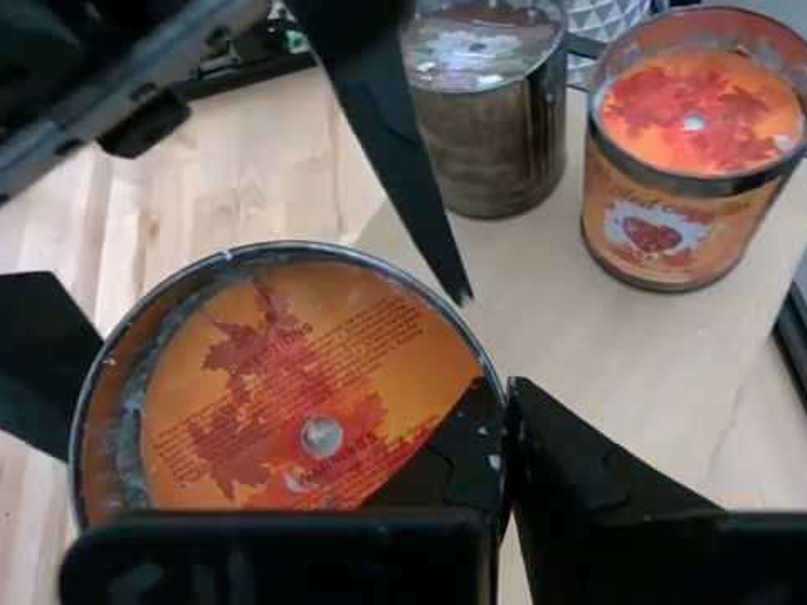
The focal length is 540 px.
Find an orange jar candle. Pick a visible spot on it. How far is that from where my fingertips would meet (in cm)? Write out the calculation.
Where the fingertips would meet: pixel (497, 398), depth ≈ 10.9 cm
Orange jar candle: pixel (708, 99), depth ≈ 19.9 cm
Ahead = object depth - fingertip depth = 19.9 - 10.9 = 9.0 cm
Right of the fingertips ≈ 8.7 cm
Down from the fingertips ≈ -9.5 cm
Straight-line distance = √(ahead² + right² + down²) = √(9.0² + 8.7² + (-9.5)²) = 15.7 cm
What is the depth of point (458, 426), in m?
0.081
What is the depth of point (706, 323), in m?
0.238
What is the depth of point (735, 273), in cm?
24.5
